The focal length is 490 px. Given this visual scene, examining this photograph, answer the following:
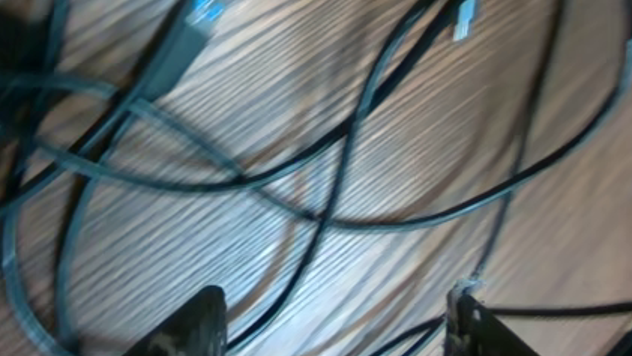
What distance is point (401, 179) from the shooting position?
21.8 centimetres

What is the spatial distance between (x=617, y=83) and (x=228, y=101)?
21.8 cm

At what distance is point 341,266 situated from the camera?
22.0cm

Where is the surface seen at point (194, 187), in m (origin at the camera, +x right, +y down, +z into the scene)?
(-0.044, 0.003, 0.181)

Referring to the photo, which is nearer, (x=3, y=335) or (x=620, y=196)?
(x=3, y=335)

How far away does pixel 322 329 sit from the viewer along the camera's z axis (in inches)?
8.91

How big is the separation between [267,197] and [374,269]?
0.067 m

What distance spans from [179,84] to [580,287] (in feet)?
0.887

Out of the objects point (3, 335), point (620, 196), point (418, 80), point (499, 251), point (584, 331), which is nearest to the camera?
point (3, 335)

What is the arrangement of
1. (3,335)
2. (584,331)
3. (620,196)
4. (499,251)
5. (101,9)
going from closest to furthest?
(101,9)
(3,335)
(499,251)
(620,196)
(584,331)

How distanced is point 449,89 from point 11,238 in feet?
0.575

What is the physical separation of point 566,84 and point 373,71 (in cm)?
11.7

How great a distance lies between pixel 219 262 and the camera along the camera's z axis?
0.638 feet

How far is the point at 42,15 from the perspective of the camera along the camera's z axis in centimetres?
14.5

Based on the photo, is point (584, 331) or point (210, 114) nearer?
point (210, 114)

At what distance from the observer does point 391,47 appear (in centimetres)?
19.5

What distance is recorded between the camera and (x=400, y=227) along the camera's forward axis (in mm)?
226

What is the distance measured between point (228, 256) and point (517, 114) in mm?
152

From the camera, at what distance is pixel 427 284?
9.66 inches

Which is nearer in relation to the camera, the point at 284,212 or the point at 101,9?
the point at 101,9

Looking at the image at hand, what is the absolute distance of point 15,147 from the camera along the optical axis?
0.154 meters

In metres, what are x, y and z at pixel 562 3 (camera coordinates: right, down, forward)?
(0.120, -0.085, 0.225)

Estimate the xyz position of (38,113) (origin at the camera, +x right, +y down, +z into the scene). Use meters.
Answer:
(-0.085, -0.020, 0.153)
